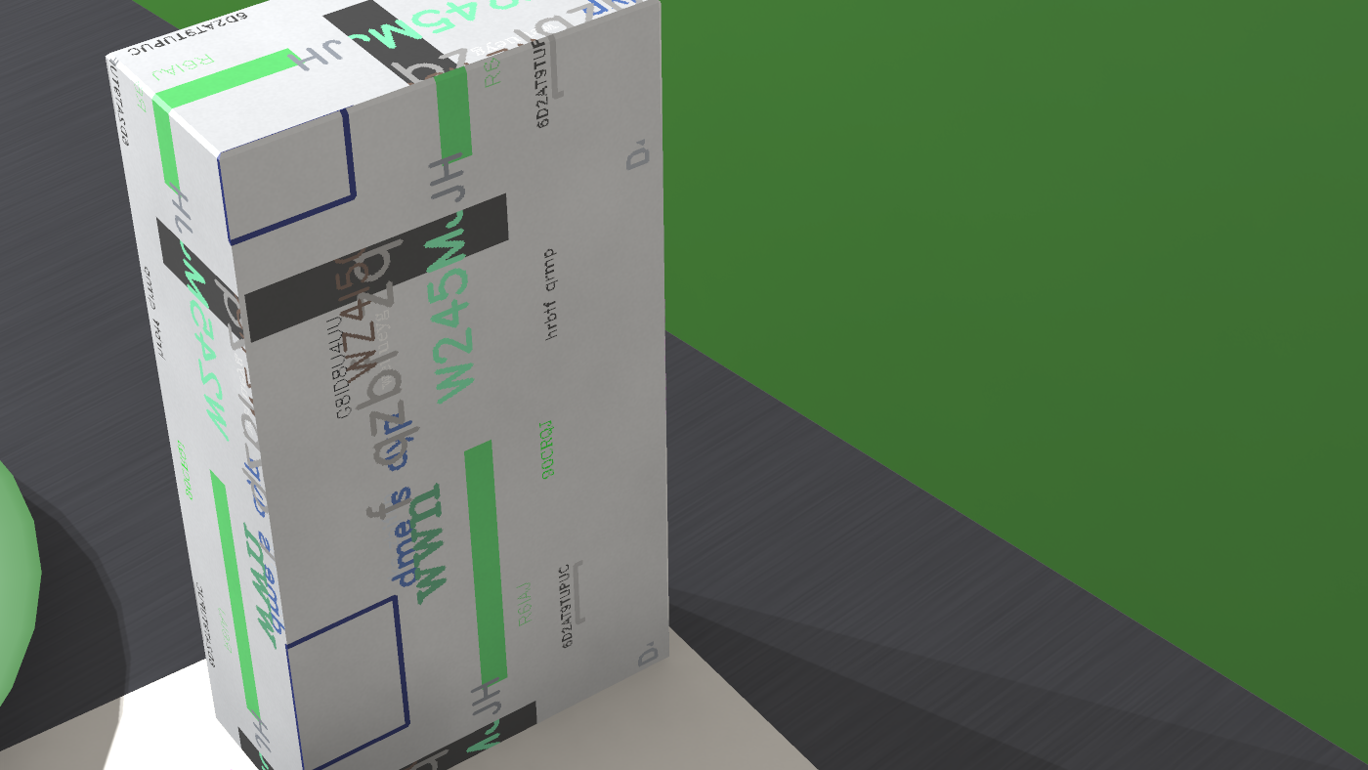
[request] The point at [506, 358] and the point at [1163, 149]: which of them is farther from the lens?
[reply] the point at [1163, 149]
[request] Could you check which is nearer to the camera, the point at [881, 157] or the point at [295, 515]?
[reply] the point at [295, 515]
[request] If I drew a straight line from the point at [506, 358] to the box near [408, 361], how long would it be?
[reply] around 2.3cm
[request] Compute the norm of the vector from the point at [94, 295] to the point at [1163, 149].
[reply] around 29.1cm
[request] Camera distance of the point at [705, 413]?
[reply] around 64.6cm
